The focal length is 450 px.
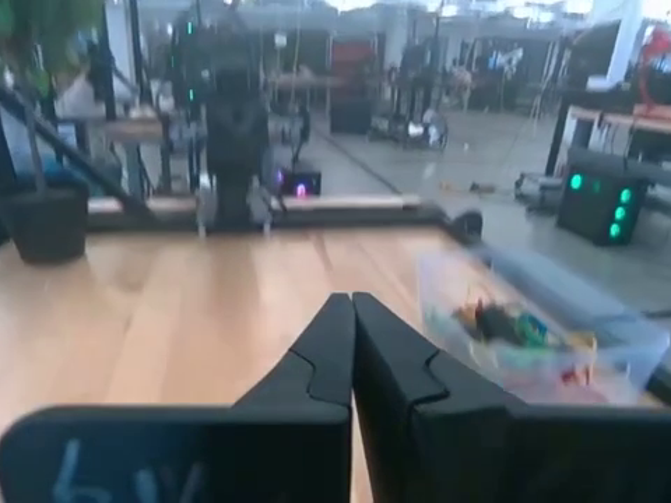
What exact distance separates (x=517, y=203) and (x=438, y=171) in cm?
68.0

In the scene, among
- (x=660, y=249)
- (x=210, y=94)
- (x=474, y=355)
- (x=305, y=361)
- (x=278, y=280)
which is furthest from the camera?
(x=660, y=249)

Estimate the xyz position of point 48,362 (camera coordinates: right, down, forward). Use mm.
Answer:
(-273, 106, 410)

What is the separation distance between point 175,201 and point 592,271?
101.08 inches

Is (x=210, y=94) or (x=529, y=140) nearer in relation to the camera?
(x=210, y=94)

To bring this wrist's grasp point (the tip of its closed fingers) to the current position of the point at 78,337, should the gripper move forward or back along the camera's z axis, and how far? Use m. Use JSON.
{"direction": "forward", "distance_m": 0.344}

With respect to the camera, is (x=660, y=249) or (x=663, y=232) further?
(x=663, y=232)

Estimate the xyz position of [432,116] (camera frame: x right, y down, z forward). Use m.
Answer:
(0.901, -1.263, 4.333)

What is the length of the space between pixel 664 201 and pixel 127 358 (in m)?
3.736

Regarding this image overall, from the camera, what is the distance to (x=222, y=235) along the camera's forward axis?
0.777 m

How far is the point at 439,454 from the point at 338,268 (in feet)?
2.022

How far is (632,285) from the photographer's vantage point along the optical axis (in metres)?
2.534

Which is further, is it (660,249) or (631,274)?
(660,249)

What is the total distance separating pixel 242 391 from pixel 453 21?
4.439 metres

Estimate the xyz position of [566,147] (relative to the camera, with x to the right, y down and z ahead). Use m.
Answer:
(1.719, -0.777, 3.515)

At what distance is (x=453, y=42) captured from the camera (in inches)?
163.71

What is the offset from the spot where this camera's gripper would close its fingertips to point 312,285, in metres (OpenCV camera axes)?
(-0.034, 0.027, 0.501)

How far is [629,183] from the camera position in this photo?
2.889 m

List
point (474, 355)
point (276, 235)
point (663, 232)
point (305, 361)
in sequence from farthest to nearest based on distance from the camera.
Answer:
point (663, 232) > point (276, 235) > point (474, 355) > point (305, 361)

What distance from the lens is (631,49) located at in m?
3.112

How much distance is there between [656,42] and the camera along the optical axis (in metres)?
2.998

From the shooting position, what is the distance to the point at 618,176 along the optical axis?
291.0 cm

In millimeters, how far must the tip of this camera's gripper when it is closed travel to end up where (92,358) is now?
402

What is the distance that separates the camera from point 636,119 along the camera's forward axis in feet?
9.085

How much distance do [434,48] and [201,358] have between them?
431.1cm

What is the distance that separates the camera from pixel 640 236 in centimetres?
327.9

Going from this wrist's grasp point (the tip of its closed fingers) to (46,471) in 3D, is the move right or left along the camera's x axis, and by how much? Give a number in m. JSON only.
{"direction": "left", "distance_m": 0.024}
